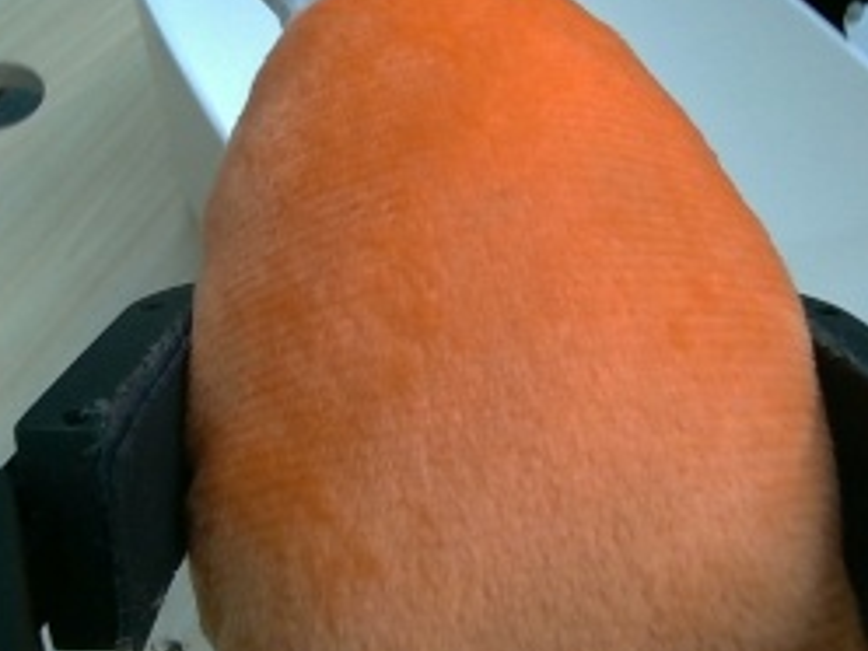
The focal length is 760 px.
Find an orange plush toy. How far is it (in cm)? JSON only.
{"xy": [516, 502], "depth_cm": 5.6}
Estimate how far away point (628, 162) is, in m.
0.07
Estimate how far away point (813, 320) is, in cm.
8.3
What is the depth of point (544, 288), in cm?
6.1
